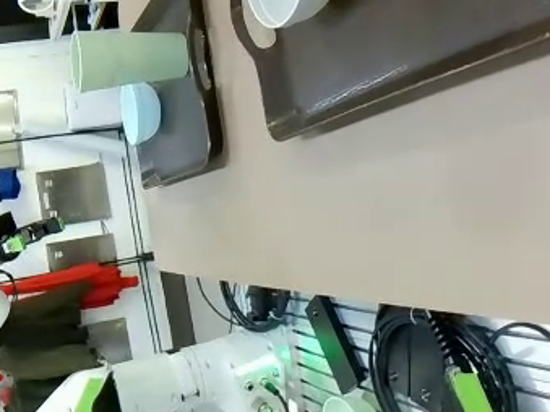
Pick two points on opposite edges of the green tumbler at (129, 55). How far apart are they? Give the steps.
True size ≈ 7.0 cm
Edge pixels: (127, 32), (132, 83)
Size in pixels = √((132 − 127)² + (83 − 32)²) = 51 px
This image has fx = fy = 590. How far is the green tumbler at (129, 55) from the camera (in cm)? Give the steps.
Distance from the camera = focal length × true size / size in pixels = 590 × 7.0 / 51 = 81.0 cm
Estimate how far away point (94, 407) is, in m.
0.118
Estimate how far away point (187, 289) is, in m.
4.130
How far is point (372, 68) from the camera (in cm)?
44.9
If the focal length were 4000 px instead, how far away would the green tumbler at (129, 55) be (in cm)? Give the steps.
Distance from the camera = focal length × true size / size in pixels = 4000 × 7.0 / 51 = 549.0 cm
